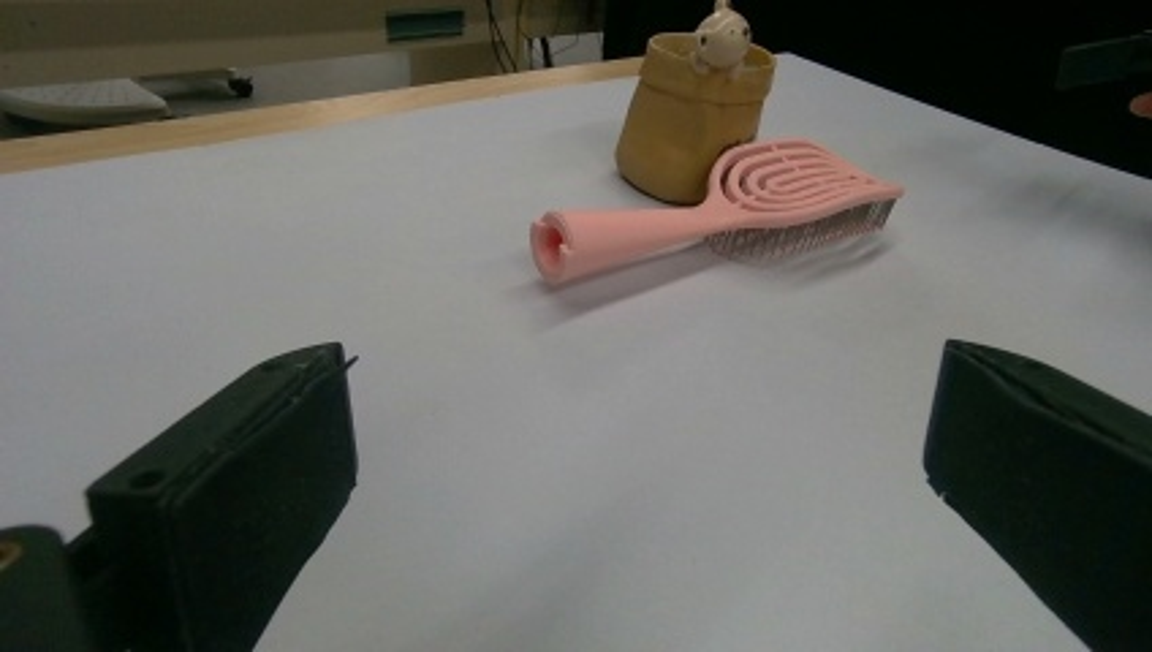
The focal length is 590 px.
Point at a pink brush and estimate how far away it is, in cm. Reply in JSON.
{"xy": [794, 199], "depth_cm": 29.7}
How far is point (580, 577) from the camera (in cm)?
16.4
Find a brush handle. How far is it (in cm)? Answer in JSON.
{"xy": [585, 240], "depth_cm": 24.3}
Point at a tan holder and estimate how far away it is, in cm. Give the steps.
Pixel: (694, 110)
Opposite edges: (631, 99), (753, 136)
Apparent size = √((753 - 631)² + (136 - 99)²) = 127 px
True size ≈ 7.2 cm
Depth = focal length · true size / apparent size = 590 · 7.2 / 127 = 33.4 cm
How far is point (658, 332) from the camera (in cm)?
25.2
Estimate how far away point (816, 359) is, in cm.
25.1
